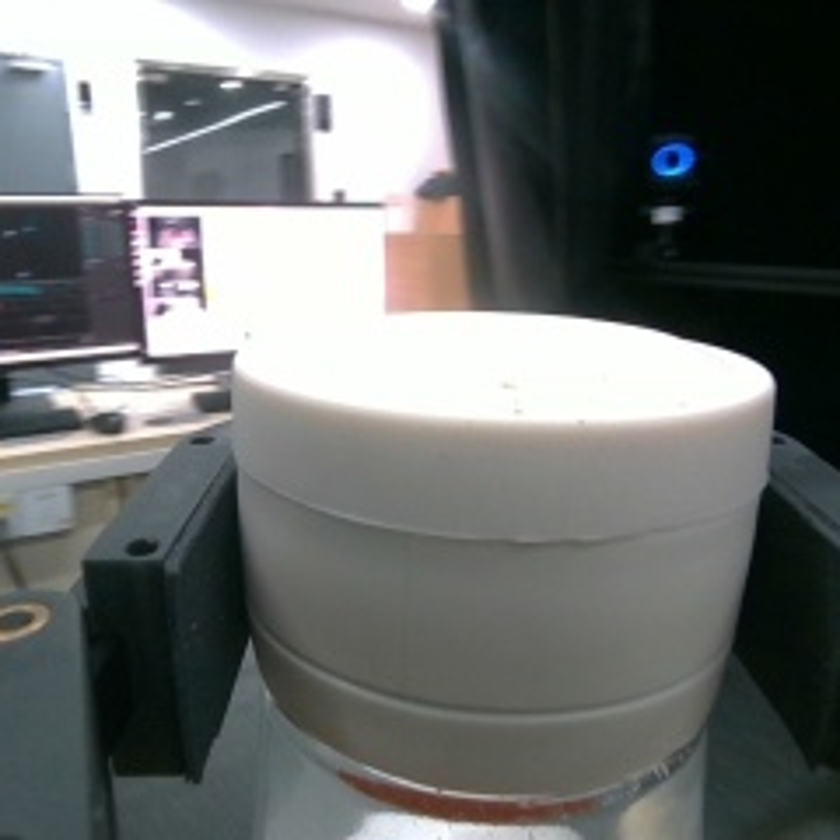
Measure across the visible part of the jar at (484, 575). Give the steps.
Physical size ≈ 4.9 cm
Edges: (246, 575), (743, 575)
Size in the image = 743 - 246 = 497 px
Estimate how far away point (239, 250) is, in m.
1.713
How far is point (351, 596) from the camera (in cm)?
6.8
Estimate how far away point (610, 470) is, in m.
0.062
